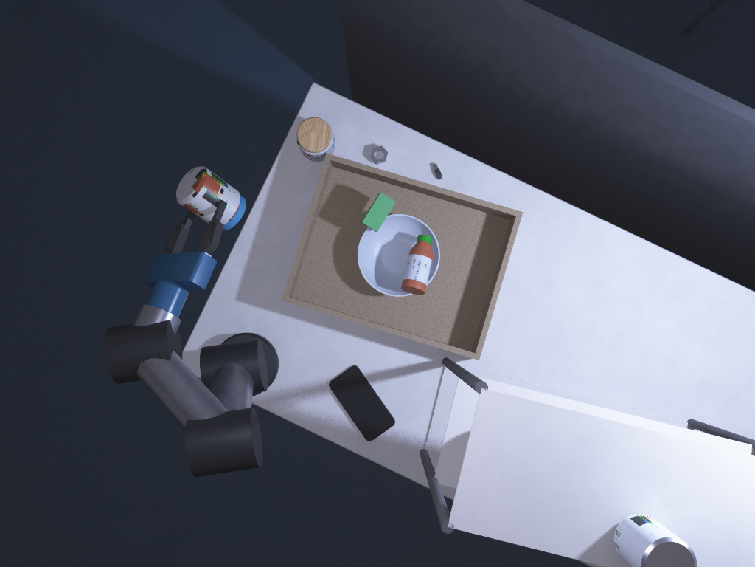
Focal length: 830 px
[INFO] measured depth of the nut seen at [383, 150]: 1.7 meters
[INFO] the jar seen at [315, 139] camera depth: 1.6 meters
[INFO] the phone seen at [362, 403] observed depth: 1.7 meters
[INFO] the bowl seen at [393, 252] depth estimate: 1.7 meters
